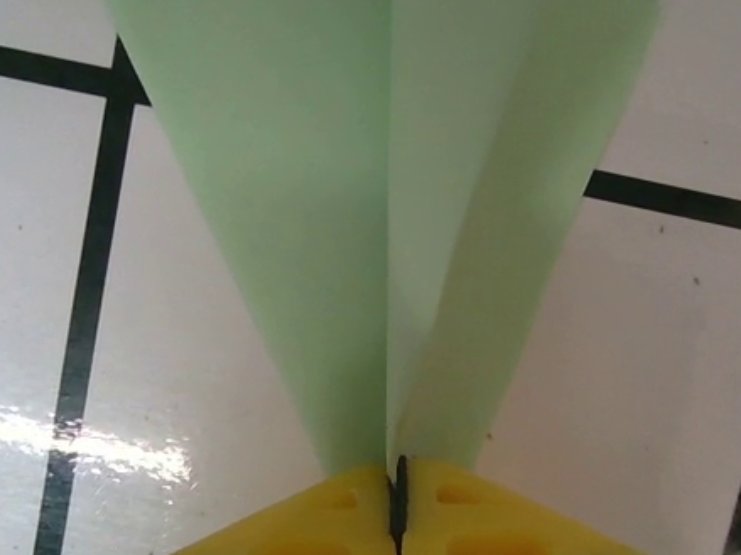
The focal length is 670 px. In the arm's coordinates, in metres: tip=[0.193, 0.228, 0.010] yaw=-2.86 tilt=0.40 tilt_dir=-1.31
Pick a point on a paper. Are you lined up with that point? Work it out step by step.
Paper: pixel (353, 96)
Where the gripper would land: (398, 491)
Gap right in the picture ≈ -0.004 m
Gap up in the picture ≈ 0.056 m
Picture right, in the arm's axes = (cos(yaw), sin(yaw)) = (cos(-2.86), sin(-2.86)) = (-0.961, -0.278)
Picture up, in the arm's axes = (-sin(yaw), cos(yaw)) = (0.278, -0.961)
Move = gap right × picture right + gap up × picture up = -0.004 × (-0.961, -0.278) + 0.056 × (0.278, -0.961) = (0.019, -0.053) m
New position = tip + move = (0.193, 0.228) + (0.019, -0.053) = (0.212, 0.175) m
Distance to move = √(0.019² + (-0.053)²) = 0.056 m
Lined up (within 0.02 m)? 0.056 ≥ 0.02, so no
